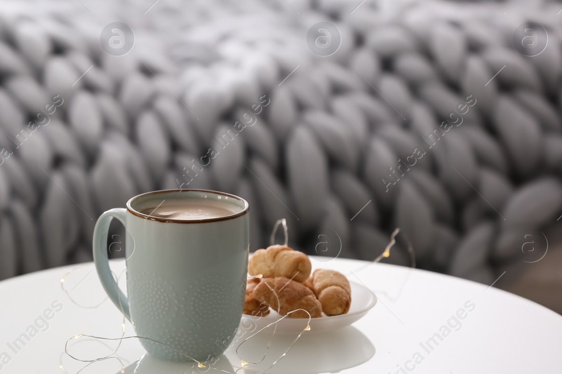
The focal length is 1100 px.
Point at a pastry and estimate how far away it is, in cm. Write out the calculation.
Location: (288, 298)
Edge pixels: (256, 285), (321, 310)
Apparent size = √((321 − 256)² + (310 − 285)²) = 70 px
Physical size ≈ 5.4 cm
Distance = focal length × physical size / apparent size = 1100 × 5.4 / 70 = 84.9 cm
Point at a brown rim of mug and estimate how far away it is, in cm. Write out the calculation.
Location: (187, 219)
Edge pixels: (126, 205), (248, 206)
Apparent size = √((248 − 126)² + (206 − 205)²) = 122 px
Physical size ≈ 8.6 cm
Distance = focal length × physical size / apparent size = 1100 × 8.6 / 122 = 77.5 cm
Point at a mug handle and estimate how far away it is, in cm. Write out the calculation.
Location: (105, 260)
Edge pixels: (103, 211), (129, 321)
Apparent size = √((129 − 103)² + (321 − 211)²) = 113 px
Physical size ≈ 8.5 cm
Distance = focal length × physical size / apparent size = 1100 × 8.5 / 113 = 82.7 cm
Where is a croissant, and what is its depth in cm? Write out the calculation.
Location: (281, 263)
Edge pixels: (250, 260), (311, 267)
Apparent size = √((311 − 250)² + (267 − 260)²) = 61 px
Physical size ≈ 5.0 cm
Distance = focal length × physical size / apparent size = 1100 × 5.0 / 61 = 90.2 cm
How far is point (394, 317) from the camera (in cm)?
89.1
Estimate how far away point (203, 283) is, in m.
0.79
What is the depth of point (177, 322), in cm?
79.2
